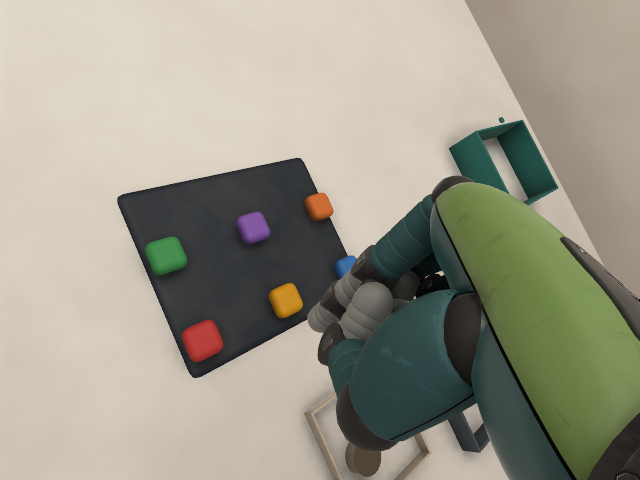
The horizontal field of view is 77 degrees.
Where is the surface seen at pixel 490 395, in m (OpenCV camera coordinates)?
(0.034, 0.031, 0.079)

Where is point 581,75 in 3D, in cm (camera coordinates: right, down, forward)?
(57.8, -36.4, 88.2)

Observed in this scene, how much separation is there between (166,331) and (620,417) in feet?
1.090

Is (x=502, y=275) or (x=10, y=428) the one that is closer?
(x=502, y=275)

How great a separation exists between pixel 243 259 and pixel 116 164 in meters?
0.143

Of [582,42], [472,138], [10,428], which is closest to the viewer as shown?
[10,428]

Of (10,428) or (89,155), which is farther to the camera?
(89,155)

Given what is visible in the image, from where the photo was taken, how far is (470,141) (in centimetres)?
63.0

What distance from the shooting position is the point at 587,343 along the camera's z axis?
72 mm

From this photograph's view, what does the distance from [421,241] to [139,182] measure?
306mm

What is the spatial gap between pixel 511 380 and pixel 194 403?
313mm

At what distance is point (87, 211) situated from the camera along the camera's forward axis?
0.336m

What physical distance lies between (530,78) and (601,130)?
201 millimetres

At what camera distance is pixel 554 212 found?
79.1 centimetres

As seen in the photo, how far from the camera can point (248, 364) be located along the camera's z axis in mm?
367

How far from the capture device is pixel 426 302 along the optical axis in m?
0.101

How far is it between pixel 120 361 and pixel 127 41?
315 mm

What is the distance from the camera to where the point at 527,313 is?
81mm

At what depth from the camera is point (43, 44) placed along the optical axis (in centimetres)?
36.1

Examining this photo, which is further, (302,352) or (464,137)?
(464,137)

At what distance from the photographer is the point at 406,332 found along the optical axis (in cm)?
9.9

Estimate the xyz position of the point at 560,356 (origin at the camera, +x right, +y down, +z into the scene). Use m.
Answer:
(0.043, 0.021, 0.072)

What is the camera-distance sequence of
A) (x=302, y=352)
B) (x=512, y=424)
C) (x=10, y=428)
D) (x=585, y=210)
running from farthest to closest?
(x=585, y=210), (x=302, y=352), (x=10, y=428), (x=512, y=424)
